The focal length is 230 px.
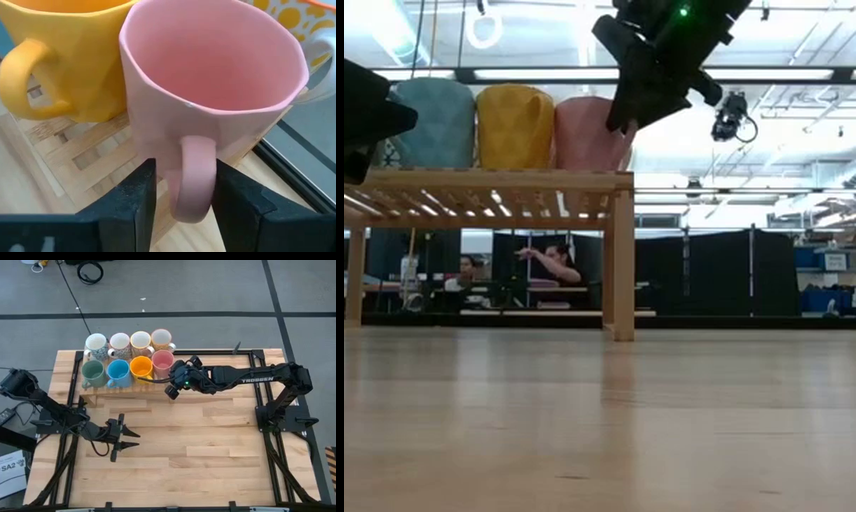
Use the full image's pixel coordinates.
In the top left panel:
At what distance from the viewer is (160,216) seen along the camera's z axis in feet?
0.509

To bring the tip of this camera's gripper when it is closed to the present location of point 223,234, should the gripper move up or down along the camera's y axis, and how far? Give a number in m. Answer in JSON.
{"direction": "down", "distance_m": 0.023}

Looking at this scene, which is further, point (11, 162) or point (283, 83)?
point (11, 162)

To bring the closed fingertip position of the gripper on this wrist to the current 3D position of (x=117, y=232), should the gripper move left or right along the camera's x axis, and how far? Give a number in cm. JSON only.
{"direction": "left", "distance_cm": 1.9}

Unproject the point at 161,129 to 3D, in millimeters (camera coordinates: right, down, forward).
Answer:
(-3, 2, 98)

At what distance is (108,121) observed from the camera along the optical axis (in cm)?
19.1

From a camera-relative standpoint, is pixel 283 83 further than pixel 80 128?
No

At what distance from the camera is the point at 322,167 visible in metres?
1.359

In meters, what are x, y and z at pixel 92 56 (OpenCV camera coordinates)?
(-0.042, -0.038, 0.124)

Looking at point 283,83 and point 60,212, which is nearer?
point 283,83

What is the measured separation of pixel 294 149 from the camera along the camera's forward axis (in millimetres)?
1405

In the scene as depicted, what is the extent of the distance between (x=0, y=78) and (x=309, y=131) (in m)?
1.732

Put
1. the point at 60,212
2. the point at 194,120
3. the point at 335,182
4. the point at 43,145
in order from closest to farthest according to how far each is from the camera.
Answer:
the point at 194,120, the point at 43,145, the point at 60,212, the point at 335,182

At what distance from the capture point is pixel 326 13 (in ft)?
0.422

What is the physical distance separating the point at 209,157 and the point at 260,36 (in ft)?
0.248

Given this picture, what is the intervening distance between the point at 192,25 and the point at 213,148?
3.05 inches

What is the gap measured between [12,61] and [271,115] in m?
0.118

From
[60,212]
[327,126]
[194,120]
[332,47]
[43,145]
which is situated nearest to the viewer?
[194,120]

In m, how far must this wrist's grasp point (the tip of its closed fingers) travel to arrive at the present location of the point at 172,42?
0.073

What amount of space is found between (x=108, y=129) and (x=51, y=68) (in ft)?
0.231

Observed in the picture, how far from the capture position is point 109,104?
173 millimetres

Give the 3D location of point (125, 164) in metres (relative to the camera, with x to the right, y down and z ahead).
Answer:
(-0.032, 0.029, 0.173)

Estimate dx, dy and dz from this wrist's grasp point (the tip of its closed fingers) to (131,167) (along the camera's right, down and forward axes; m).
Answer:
(-0.036, 0.012, 0.063)

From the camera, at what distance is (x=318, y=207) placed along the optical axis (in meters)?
0.345

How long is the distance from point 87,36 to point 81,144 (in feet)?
0.300

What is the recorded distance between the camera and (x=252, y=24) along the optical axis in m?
0.121

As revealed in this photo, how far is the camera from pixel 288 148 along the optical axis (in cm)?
140.0
